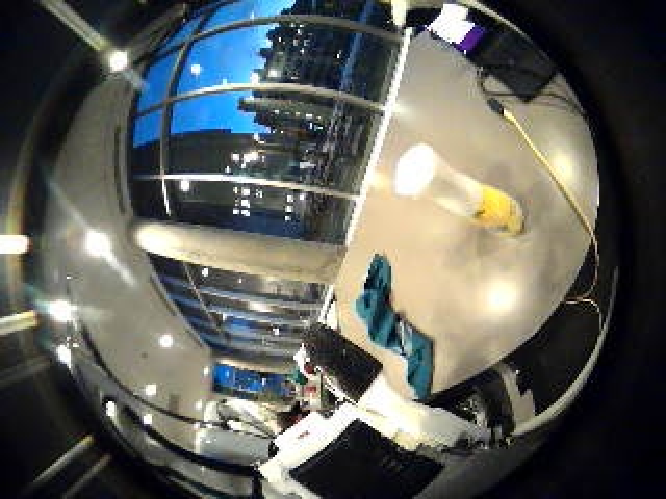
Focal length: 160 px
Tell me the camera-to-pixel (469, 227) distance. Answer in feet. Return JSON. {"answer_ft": 0.9}
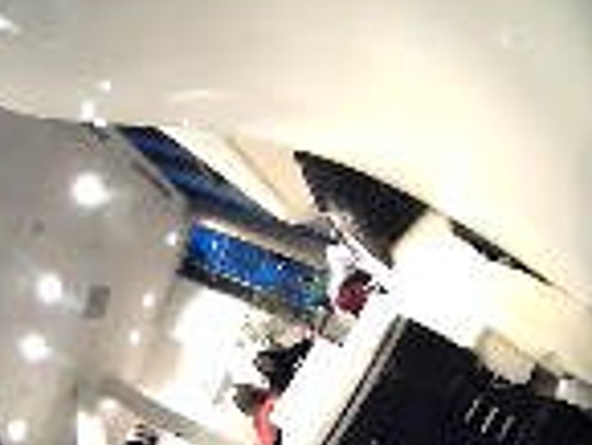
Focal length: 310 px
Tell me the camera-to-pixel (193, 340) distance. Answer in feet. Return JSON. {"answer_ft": 17.5}
